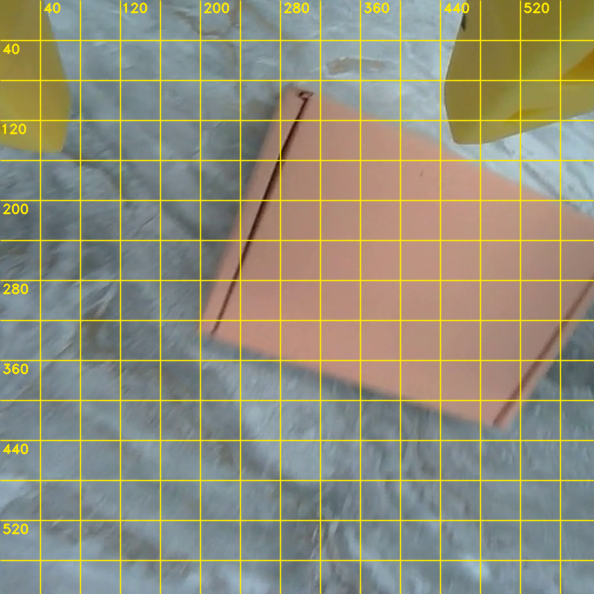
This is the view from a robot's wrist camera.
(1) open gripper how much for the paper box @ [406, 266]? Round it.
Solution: 10cm.
